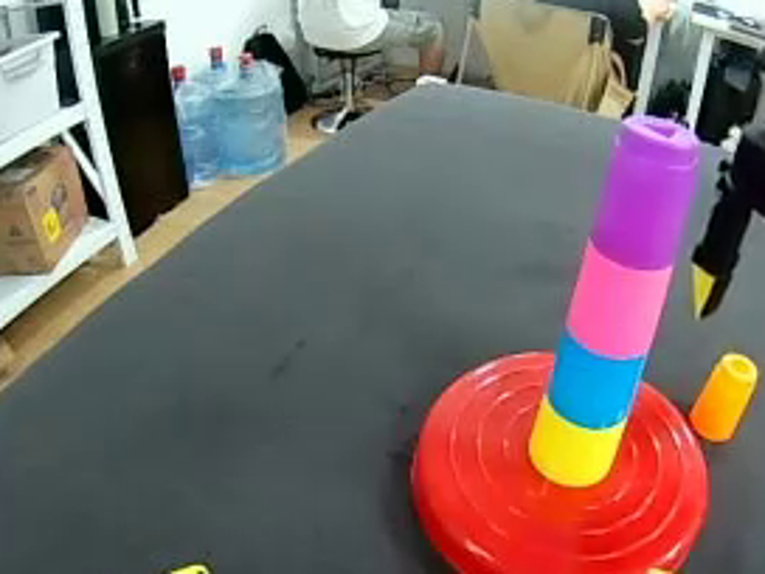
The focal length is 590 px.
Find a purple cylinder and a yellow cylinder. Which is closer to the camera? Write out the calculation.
Purple cylinder: at (651, 187), depth: about 19.7 cm
Yellow cylinder: at (575, 454), depth: about 28.5 cm
Comparison: 19.7 < 28.5
Closer to the camera: purple cylinder
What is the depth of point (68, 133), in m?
1.439
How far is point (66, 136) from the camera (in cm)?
142.9
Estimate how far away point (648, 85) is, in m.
2.104
